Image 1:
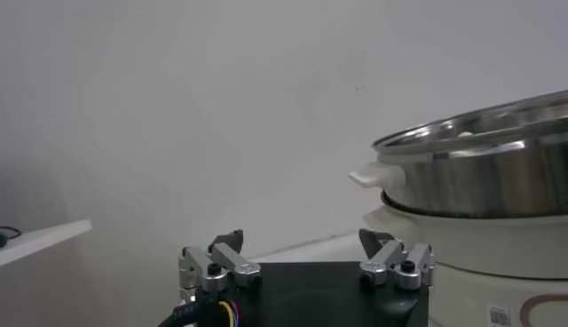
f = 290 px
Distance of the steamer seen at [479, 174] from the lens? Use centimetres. 24.2
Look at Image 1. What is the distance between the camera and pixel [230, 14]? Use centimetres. 63.2
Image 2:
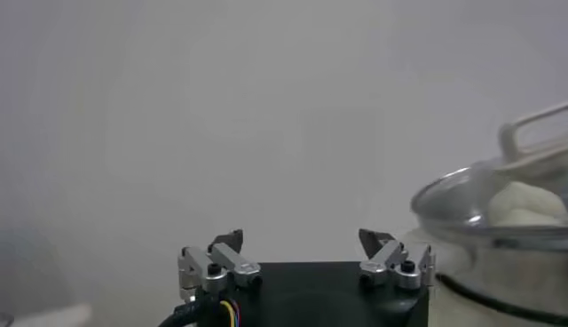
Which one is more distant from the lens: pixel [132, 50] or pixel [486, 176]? pixel [132, 50]
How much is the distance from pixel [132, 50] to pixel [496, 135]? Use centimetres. 77.6
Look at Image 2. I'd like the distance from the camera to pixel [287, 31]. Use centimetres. 59.6
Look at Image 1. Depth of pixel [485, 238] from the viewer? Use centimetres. 25.4
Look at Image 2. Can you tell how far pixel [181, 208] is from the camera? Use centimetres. 61.9
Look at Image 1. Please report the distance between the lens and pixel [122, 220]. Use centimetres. 70.3
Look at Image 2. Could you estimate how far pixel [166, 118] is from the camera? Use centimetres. 60.4
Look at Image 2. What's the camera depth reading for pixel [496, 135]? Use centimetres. 60.8
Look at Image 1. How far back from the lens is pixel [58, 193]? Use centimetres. 69.3
